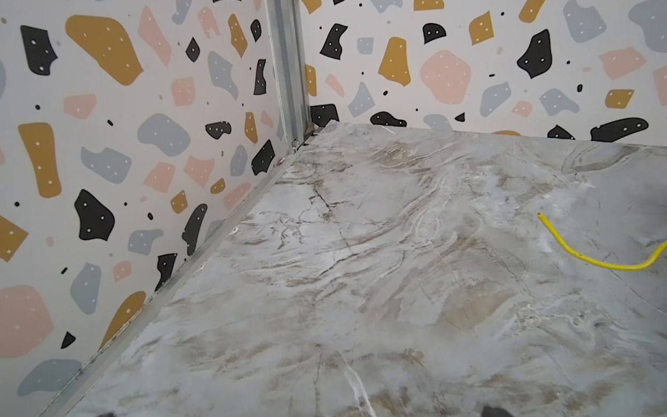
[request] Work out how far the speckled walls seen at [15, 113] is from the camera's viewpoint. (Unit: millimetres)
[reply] The speckled walls seen at [15, 113] sits 227mm from the camera.
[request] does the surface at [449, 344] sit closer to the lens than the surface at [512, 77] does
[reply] Yes.
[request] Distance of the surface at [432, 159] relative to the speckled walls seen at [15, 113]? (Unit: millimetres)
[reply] The speckled walls seen at [15, 113] and the surface at [432, 159] are 373mm apart.
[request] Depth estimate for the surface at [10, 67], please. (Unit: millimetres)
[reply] In camera coordinates, the surface at [10, 67] has a depth of 222mm.
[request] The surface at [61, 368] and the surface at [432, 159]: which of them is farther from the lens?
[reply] Between the surface at [61, 368] and the surface at [432, 159], the more distant from the lens is the surface at [432, 159].
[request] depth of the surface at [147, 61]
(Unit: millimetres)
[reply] The range from the camera to the surface at [147, 61] is 315mm.
